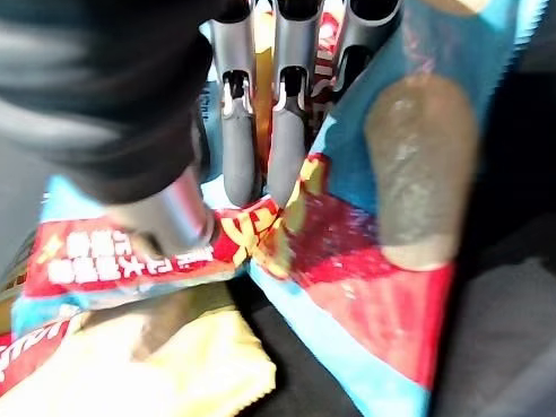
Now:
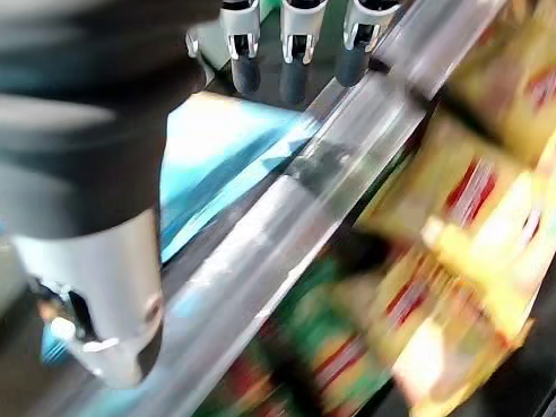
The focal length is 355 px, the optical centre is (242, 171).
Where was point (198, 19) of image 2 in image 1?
on the gripper
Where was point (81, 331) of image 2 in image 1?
on the gripper
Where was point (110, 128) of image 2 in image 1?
on the gripper
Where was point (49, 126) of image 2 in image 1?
moved
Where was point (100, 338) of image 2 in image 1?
on the gripper
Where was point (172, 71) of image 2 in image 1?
on the gripper
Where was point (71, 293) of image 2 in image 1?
on the gripper
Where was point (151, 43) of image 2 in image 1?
on the gripper
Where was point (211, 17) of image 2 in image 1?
on the gripper
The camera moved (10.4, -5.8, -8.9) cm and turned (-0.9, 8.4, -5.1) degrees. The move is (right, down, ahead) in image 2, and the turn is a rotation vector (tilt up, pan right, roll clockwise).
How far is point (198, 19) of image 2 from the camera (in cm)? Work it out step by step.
Match in image 1: it moves with the camera, so can't triangulate
Depth by eye ≈ 5.8 cm
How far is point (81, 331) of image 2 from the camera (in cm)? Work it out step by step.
Match in image 1: it moves with the camera, so can't triangulate
Depth by eye ≈ 7.3 cm
